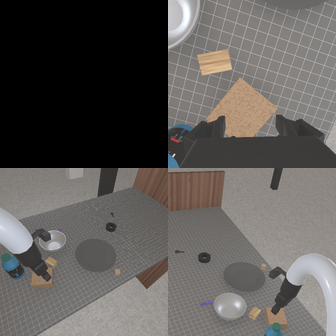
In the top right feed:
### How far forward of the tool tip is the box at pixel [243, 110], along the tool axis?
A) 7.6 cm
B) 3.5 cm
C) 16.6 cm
B

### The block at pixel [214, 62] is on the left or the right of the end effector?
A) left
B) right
A

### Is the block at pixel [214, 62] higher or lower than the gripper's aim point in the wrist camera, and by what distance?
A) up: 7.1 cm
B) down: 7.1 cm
A

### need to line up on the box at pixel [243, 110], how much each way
Left: 0.8 cm, up: 0.1 cm.

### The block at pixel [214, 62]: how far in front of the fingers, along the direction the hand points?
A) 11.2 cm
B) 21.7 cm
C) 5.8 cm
C

